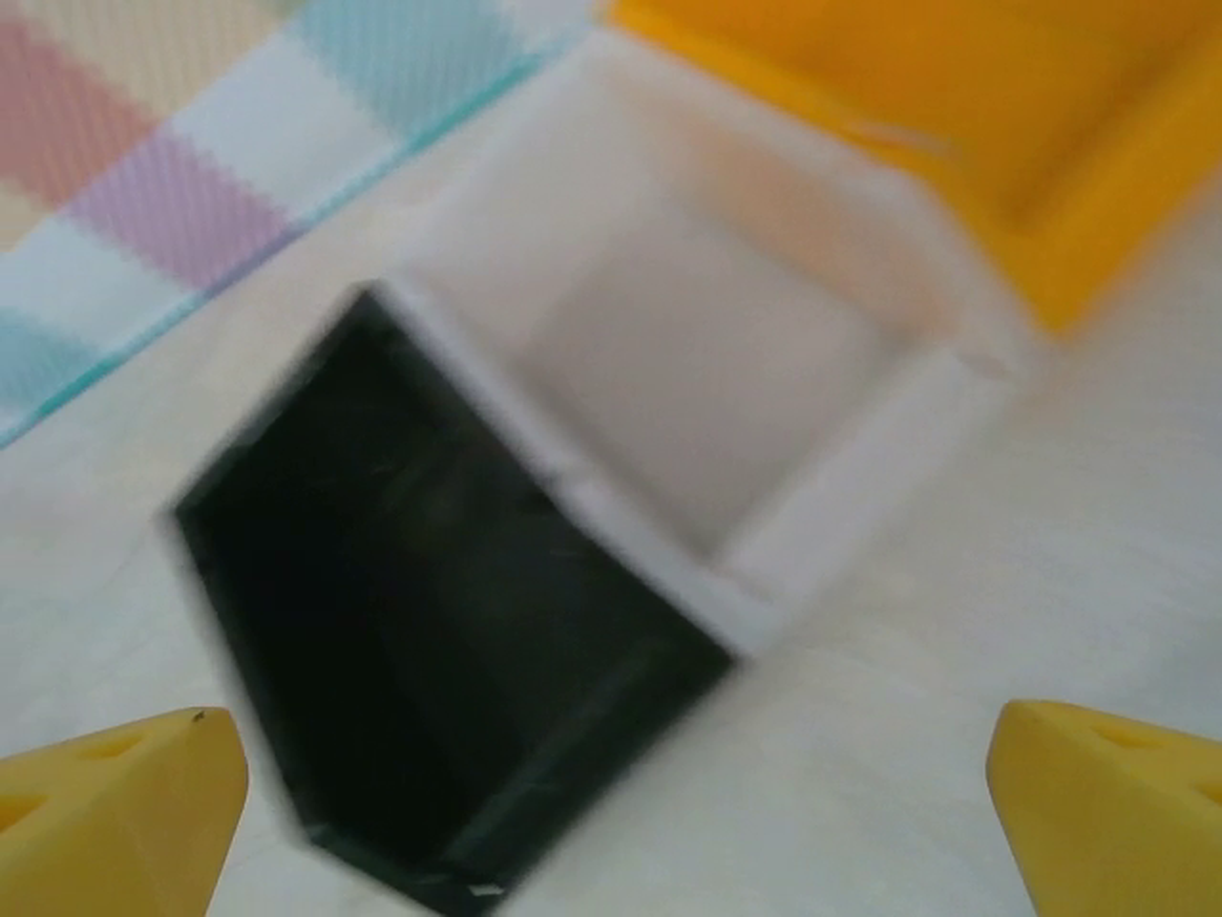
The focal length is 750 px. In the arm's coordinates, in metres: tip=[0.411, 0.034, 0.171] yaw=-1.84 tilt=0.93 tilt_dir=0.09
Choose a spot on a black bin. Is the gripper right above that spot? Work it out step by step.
Black bin: at (422, 633)
Where the gripper would land: (837, 758)
Error right in the picture: about -0.158 m
Error up in the picture: about 0.049 m
Picture right, in the arm's axes = (cos(yaw), sin(yaw)) = (cos(-1.84), sin(-1.84)) = (-0.266, -0.964)
Picture up, in the arm's axes = (-sin(yaw), cos(yaw)) = (0.964, -0.266)
Move = error right * picture right + error up * picture up = -0.158 * (-0.266, -0.964) + 0.049 * (0.964, -0.266) = (0.089, 0.139) m
Target = tip + move = (0.411, 0.034) + (0.089, 0.139) = (0.500, 0.173) m
Length of the move = sqrt(0.089^2 + 0.139^2) = 0.165 m
Lined up (within 0.02 m)? 0.165 >= 0.02, so no
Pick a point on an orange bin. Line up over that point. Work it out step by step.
Orange bin: at (1070, 115)
Where the gripper would land: (837, 758)
Error right in the picture: about 0.103 m
Error up in the picture: about 0.201 m
Picture right, in the arm's axes = (cos(yaw), sin(yaw)) = (cos(-1.84), sin(-1.84)) = (-0.266, -0.964)
Picture up, in the arm's axes = (-sin(yaw), cos(yaw)) = (0.964, -0.266)
Move = error right * picture right + error up * picture up = 0.103 * (-0.266, -0.964) + 0.201 * (0.964, -0.266) = (0.166, -0.153) m
Target = tip + move = (0.411, 0.034) + (0.166, -0.153) = (0.577, -0.119) m
Length of the move = sqrt(0.166^2 + (-0.153)^2) = 0.226 m
Lined up before moving (within 0.02 m)? 0.226 >= 0.02, so no
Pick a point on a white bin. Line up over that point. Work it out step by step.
White bin: at (707, 365)
Where the gripper would land: (837, 758)
Error right in the picture: about -0.031 m
Error up in the picture: about 0.140 m
Picture right, in the arm's axes = (cos(yaw), sin(yaw)) = (cos(-1.84), sin(-1.84)) = (-0.266, -0.964)
Picture up, in the arm's axes = (-sin(yaw), cos(yaw)) = (0.964, -0.266)
Move = error right * picture right + error up * picture up = -0.031 * (-0.266, -0.964) + 0.140 * (0.964, -0.266) = (0.143, -0.007) m
Target = tip + move = (0.411, 0.034) + (0.143, -0.007) = (0.554, 0.027) m
Length of the move = sqrt(0.143^2 + (-0.007)^2) = 0.143 m
Lined up before moving (within 0.02 m)? 0.143 >= 0.02, so no
